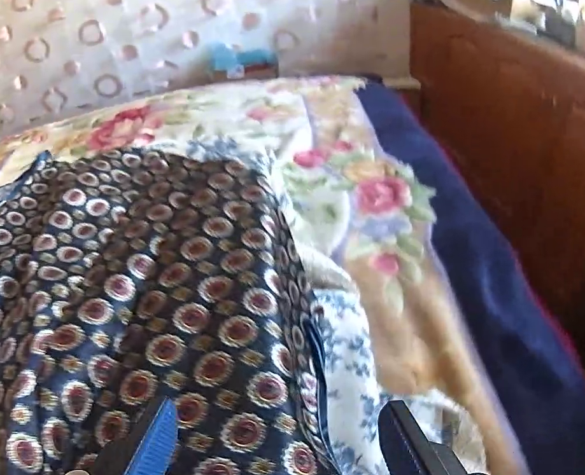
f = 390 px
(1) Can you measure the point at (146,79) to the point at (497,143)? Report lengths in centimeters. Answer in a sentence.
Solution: The vector from the point at (146,79) to the point at (497,143) has a length of 163 cm.
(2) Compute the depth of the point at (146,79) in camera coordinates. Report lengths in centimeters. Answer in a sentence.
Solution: In camera coordinates, the point at (146,79) has a depth of 180 cm.
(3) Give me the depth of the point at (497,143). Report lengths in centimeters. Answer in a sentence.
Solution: The point at (497,143) appears at a camera distance of 126 cm.
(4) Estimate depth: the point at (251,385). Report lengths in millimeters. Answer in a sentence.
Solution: The point at (251,385) has a depth from the camera of 137 mm.
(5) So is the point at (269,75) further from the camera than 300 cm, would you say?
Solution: no
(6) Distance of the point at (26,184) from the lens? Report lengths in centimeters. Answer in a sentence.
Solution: The distance from the camera to the point at (26,184) is 27 cm.
